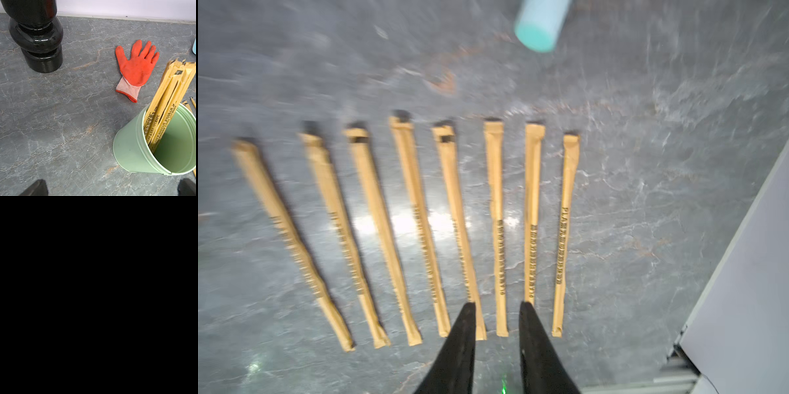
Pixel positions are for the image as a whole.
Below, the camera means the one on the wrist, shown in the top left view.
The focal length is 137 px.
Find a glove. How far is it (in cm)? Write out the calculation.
Position in the image: (138, 67)
Edge pixels: (116, 59), (150, 75)
Span in pixels = √((150 − 116)² + (75 − 59)²) = 38 px
Actual span ≈ 11.3 cm
Depth = focal length × actual span ÷ span in pixels = 137 × 11.3 ÷ 38 = 40.7 cm
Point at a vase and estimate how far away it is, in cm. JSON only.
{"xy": [38, 37], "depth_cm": 27.2}
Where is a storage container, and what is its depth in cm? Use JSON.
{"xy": [130, 146], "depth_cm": 22.6}
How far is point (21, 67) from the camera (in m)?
0.347
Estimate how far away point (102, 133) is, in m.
0.336
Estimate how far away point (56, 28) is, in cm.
29.1
